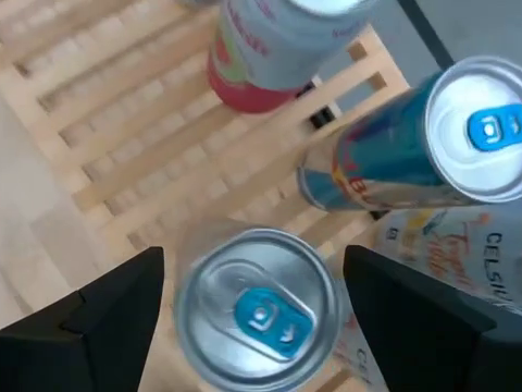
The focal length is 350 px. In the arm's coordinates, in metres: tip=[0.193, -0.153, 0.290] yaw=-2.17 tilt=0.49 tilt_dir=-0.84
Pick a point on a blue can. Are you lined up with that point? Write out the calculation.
Blue can: at (258, 311)
Spot straight below the gripper: (257, 257)
Gap right in the image ≈ -0.001 m
Gap up in the image ≈ -0.016 m
Image right, in the arm's axes = (cos(yaw), sin(yaw)) = (cos(-2.17), sin(-2.17)) = (-0.564, -0.826)
Image up, in the arm's axes = (-sin(yaw), cos(yaw)) = (0.826, -0.564)
Move = gap right · image right + gap up · image up = -0.001 · (-0.564, -0.826) + (-0.016) · (0.826, -0.564) = (-0.013, 0.010) m
New position = tip + move = (0.193, -0.153) + (-0.013, 0.010) = (0.180, -0.143) m
Distance to move = √((-0.013)² + 0.010²) = 0.016 m
Lined up (within 0.02 m)? 0.016 < 0.02, so yes
